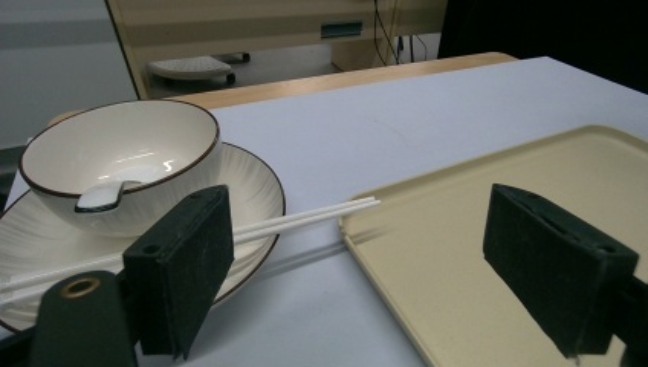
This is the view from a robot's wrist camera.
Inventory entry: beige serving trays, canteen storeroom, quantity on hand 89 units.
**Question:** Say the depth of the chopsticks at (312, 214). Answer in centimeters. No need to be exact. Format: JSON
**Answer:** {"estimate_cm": 23}

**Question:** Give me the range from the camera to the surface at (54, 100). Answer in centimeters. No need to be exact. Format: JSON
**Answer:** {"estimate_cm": 111}

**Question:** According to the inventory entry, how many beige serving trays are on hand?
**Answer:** The inventory entry lists 89 units on hand.

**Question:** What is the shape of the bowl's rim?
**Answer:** Round

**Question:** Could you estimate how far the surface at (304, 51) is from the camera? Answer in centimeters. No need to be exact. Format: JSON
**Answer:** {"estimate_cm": 227}

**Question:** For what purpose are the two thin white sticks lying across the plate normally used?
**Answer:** Picking up and eating food

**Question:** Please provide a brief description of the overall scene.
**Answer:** A bowl holding a spoon rests on a plate at the left of a pale tabletop, with a pair of white chopsticks laid across the plate. An empty beige tray lies to the right, and two dark gripper fingers extend into the foreground. Some cables and part of a wheeled base are visible in the background.

